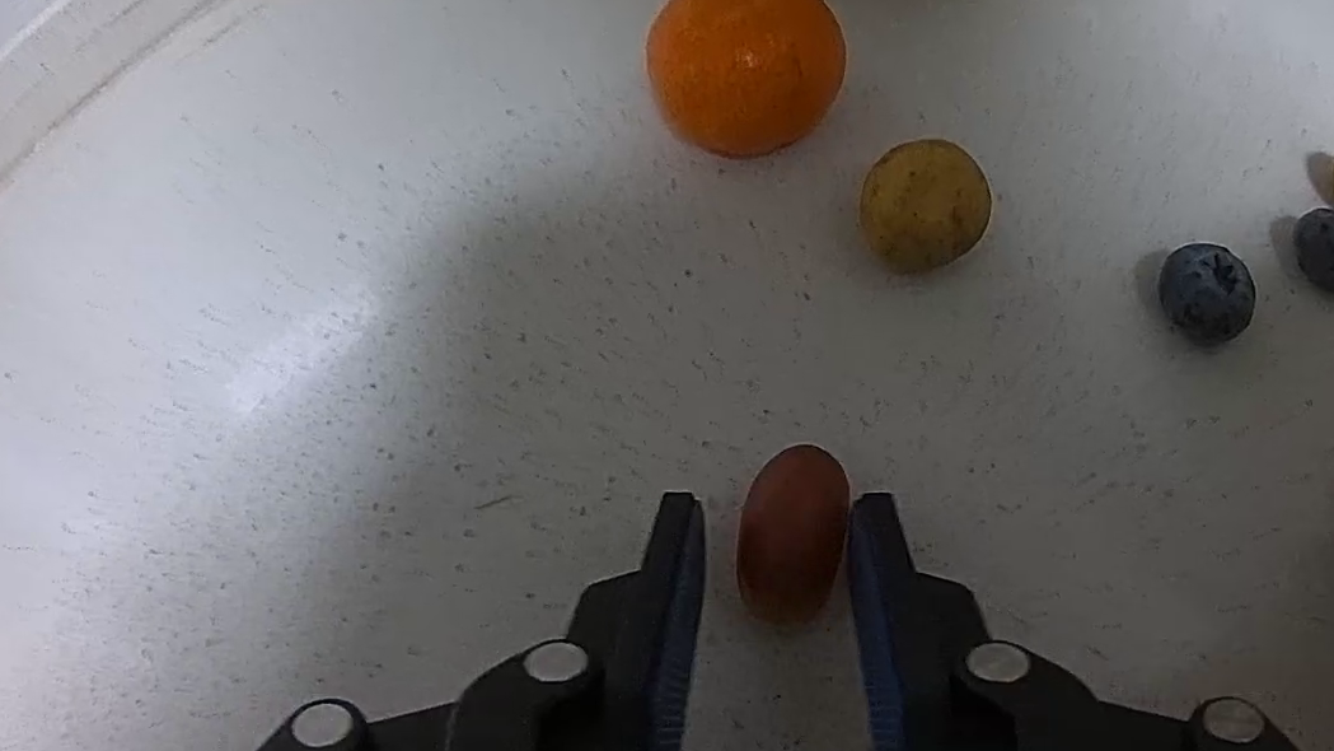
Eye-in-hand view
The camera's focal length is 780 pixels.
Q: If fog creeps into the image from the bottom edge, which of the red grape at (792, 531) or the brown-yellow fruit at (926, 203) is swallowed first?
A: The red grape
Q: If arms enter from the left and right edges of the photo and the nearer arm always does the grasp, should the right arm take the brown-yellow fruit at (926, 203)?
A: Yes
Q: Which side edge of the image, left or right, would the brown-yellow fruit at (926, 203) reach first if pushed sideways along the shortest route out?
A: Right
Q: Cutting away the image from the top down, is the red grape at (792, 531) gone before the brown-yellow fruit at (926, 203)?
A: No
